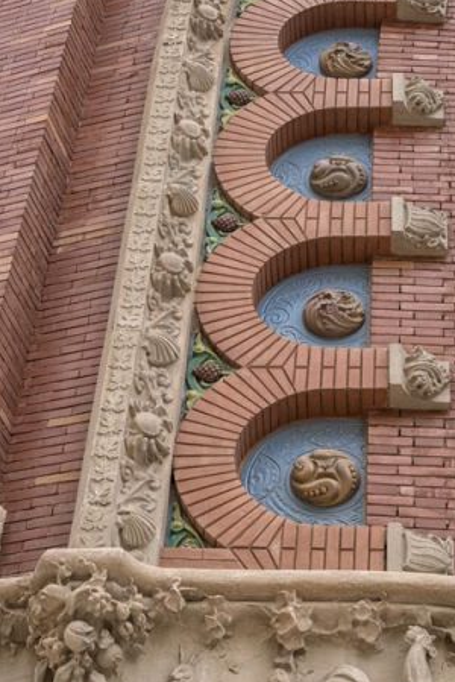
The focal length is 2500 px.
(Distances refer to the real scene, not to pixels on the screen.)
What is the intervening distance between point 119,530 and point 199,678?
36.9 inches

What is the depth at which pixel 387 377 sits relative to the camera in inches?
427

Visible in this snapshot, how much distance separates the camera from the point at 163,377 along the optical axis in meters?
10.9

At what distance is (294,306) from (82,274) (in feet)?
3.44

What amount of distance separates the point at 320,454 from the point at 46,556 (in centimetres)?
182

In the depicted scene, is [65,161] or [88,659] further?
[65,161]

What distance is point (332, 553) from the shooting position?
9904 millimetres

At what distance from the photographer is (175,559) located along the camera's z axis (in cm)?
996

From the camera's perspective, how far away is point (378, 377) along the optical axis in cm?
1089

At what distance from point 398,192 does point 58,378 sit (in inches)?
81.6

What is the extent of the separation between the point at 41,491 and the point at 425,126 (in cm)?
336

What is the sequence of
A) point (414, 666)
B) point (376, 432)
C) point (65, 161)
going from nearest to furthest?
point (414, 666), point (376, 432), point (65, 161)

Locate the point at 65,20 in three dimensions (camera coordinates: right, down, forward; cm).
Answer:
(-89, -175, 1372)

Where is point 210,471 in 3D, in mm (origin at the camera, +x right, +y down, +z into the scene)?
(-73, 549, 10508)

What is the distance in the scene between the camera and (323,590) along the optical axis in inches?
364

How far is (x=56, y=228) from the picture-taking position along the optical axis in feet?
41.4

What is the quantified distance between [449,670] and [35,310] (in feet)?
11.9

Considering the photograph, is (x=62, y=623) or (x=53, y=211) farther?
(x=53, y=211)

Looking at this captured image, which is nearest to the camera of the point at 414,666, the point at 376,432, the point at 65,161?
the point at 414,666

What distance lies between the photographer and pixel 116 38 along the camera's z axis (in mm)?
14265

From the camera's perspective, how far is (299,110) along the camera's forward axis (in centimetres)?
1312

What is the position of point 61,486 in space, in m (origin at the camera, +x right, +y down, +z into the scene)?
(-0.70, 0.62, 10.59)

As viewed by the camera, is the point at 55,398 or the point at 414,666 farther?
the point at 55,398
